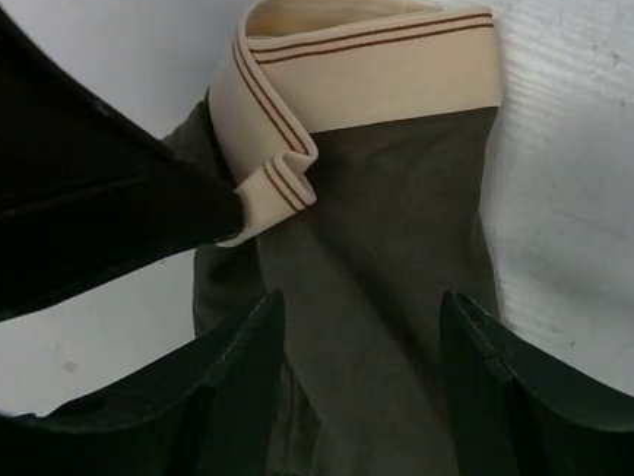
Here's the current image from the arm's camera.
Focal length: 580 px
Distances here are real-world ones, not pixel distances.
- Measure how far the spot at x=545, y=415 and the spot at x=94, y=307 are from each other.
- 27.4 centimetres
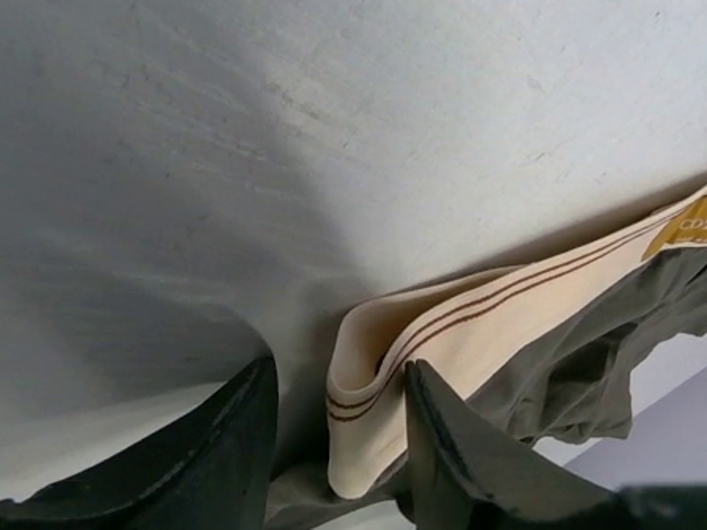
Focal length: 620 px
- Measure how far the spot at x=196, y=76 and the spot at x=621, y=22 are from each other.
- 8.1 centimetres
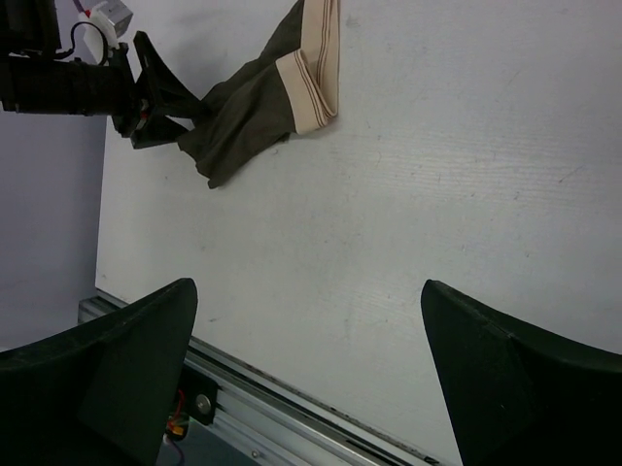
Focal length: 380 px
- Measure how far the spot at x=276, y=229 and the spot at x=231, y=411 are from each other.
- 27.6 centimetres
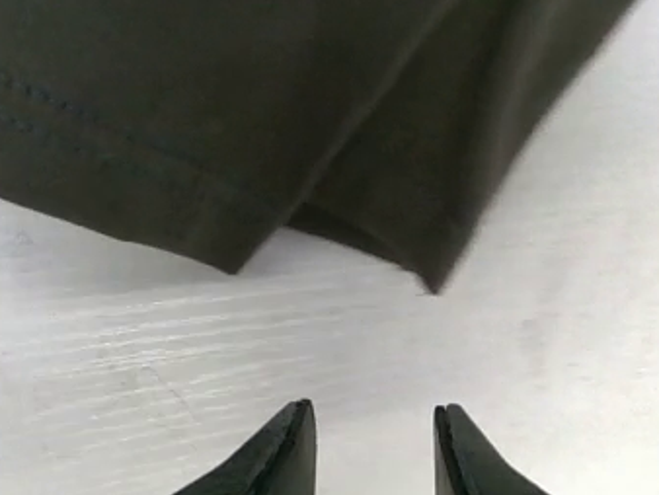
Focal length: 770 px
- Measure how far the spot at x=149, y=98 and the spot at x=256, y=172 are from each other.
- 2.6 centimetres
